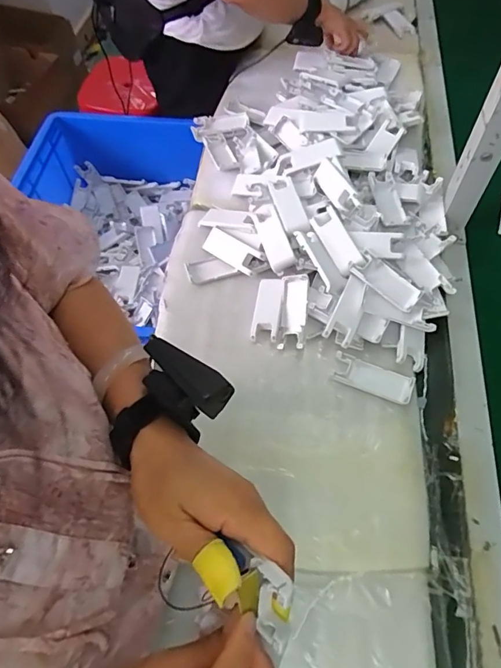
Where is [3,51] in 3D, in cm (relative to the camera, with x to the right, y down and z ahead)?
(-100.1, -114.7, 180.5)

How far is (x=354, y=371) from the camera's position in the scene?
60.6 centimetres

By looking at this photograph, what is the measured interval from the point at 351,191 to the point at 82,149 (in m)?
0.666

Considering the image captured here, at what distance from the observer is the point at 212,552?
269mm

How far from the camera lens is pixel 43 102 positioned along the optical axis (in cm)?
190.4

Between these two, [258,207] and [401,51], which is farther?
[401,51]

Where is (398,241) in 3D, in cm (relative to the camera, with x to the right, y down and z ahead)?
(21.3, -13.3, 64.0)

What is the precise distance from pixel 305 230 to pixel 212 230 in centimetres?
14.3

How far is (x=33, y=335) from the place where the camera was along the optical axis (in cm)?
28.0

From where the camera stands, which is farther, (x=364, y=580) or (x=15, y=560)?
(x=364, y=580)

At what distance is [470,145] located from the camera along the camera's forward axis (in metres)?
0.596

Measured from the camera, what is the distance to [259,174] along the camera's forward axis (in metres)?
0.715

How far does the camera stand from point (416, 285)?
0.615 metres

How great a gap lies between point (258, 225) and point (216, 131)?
26.0cm

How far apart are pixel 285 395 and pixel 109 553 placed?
326 millimetres

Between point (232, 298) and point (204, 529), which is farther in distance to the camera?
point (232, 298)

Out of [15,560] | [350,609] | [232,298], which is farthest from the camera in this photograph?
[232,298]

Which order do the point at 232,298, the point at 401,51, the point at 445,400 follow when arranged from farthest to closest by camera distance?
the point at 401,51 → the point at 232,298 → the point at 445,400

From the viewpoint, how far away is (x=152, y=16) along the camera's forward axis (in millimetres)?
854

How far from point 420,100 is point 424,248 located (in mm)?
345

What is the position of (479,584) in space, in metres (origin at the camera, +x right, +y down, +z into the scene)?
(0.246, 0.267, 0.499)

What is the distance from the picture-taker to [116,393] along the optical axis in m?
0.345

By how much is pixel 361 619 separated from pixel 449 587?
0.101m
